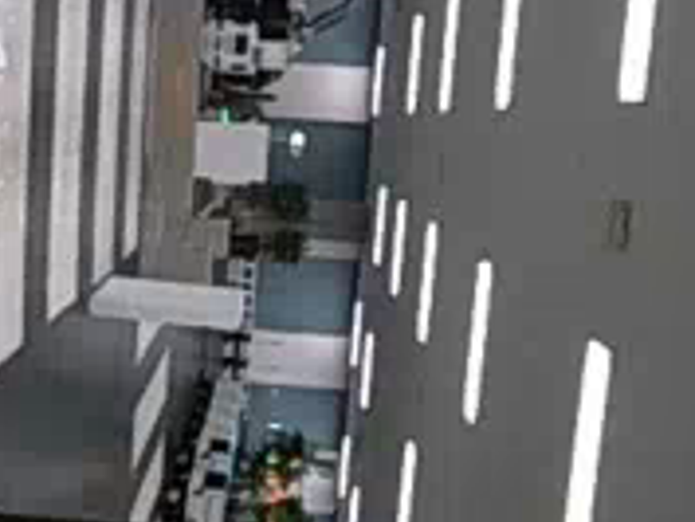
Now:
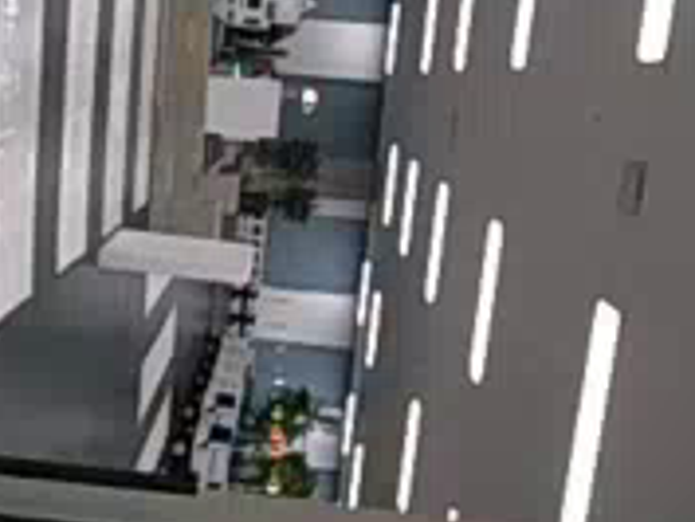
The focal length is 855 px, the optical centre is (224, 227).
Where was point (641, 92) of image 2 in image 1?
[624, 131]
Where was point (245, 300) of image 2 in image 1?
[238, 343]
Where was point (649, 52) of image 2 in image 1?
[629, 92]
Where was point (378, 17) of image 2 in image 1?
[363, 60]
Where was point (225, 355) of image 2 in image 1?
[218, 400]
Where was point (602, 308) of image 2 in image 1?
[594, 346]
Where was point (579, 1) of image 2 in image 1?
[559, 44]
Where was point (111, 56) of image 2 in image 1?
[100, 105]
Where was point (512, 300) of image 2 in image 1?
[504, 339]
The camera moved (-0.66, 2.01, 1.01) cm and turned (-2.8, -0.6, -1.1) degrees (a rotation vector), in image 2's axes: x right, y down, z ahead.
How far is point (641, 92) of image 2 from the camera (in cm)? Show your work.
Same point in image 1: (624, 131)
Lens distortion: small
Corrected for the turn = (624, 131) rotated by (2.8, 0.6, 1.1) degrees = (640, 96)
Parallax in y = 96 - 92 = 4 px, too small to triangulate
Depth by eye ≈ 397.0 cm
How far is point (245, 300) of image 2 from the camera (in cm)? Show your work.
Same point in image 1: (238, 343)
Lens distortion: small
Corrected for the turn = (238, 343) rotated by (2.8, 0.6, 1.1) degrees = (245, 301)
Parallax in y = 301 - 300 = 1 px, too small to triangulate
Depth by eye ≈ 1405.3 cm
